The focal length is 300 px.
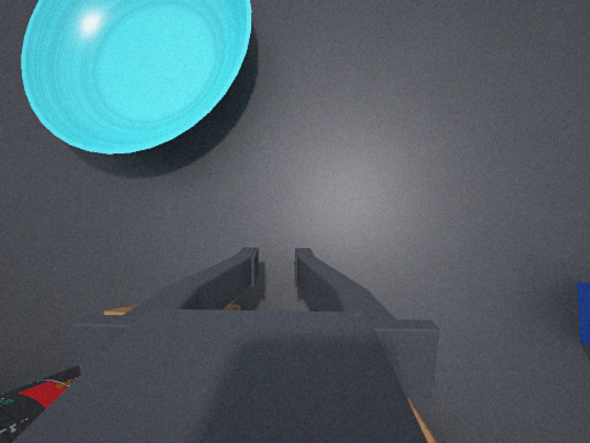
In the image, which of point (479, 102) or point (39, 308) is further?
point (39, 308)

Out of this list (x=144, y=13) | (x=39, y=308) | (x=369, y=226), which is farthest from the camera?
(x=144, y=13)

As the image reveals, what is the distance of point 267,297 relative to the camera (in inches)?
7.65

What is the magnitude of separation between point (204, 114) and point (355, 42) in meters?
0.118

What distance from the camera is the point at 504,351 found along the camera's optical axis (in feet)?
0.561

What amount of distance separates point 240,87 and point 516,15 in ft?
0.626

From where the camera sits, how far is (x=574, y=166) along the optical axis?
0.591 feet

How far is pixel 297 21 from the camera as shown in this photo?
0.221 meters

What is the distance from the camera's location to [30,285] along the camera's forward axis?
220 millimetres

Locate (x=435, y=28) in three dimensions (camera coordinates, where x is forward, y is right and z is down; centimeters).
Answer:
(20.5, 9.5, -13.1)

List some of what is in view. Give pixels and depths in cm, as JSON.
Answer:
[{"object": "bowl", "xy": [130, 67], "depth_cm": 23.1}]

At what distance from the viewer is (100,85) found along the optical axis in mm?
232

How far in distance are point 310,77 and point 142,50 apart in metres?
0.133

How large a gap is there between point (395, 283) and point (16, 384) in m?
0.268

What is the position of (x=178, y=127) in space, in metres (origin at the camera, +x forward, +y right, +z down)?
(0.203, -0.079, -0.063)

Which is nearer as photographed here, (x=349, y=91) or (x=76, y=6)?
(x=349, y=91)

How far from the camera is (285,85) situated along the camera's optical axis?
215 mm

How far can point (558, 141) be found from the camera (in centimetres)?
18.3
